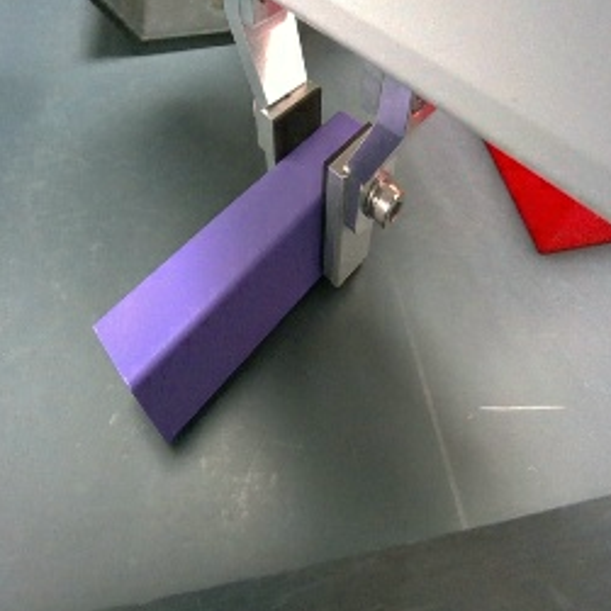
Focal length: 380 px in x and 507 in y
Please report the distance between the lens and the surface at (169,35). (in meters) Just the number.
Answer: 0.206
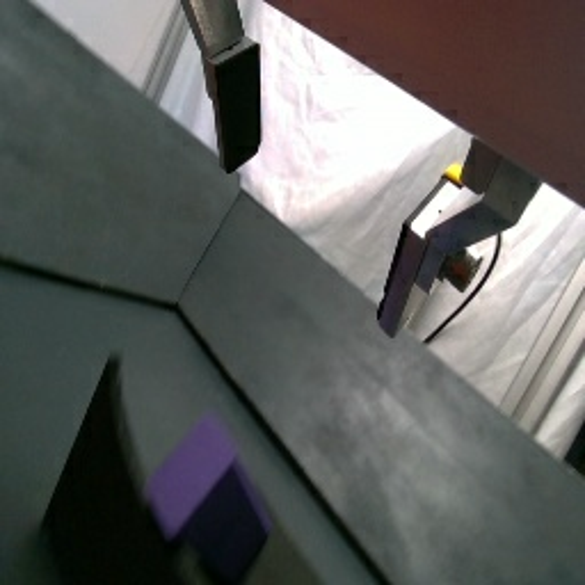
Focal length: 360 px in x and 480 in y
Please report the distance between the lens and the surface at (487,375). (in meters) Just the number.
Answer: 0.490
